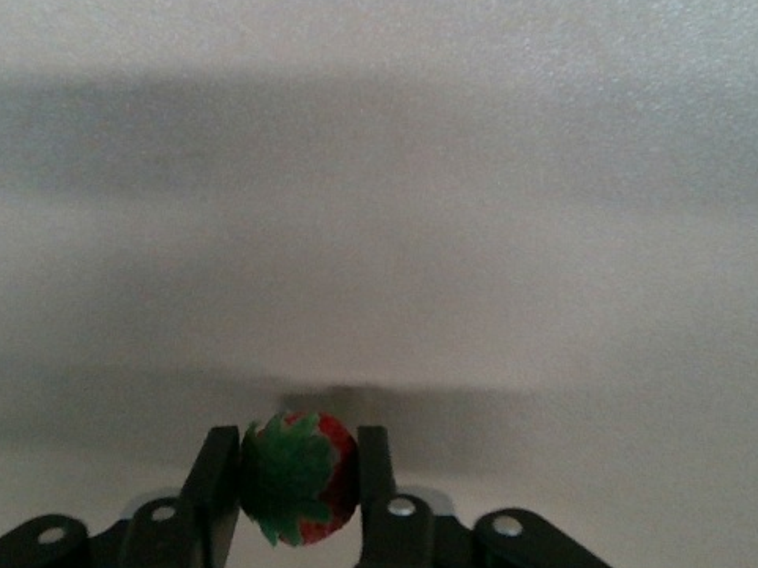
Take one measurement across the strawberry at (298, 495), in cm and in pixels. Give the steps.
True size ~ 2.9 cm
Edge pixels: (298, 412), (298, 545)
Size in the image = 545 - 412 = 133 px
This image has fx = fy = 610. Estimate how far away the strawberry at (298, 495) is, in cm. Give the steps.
Depth = focal length * true size / size in the image = 610 * 2.9 / 133 = 13.3 cm
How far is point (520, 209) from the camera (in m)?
0.150
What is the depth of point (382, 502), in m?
0.119
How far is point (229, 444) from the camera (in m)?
0.148
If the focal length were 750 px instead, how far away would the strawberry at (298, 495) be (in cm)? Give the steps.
Depth = focal length * true size / size in the image = 750 * 2.9 / 133 = 16.4 cm
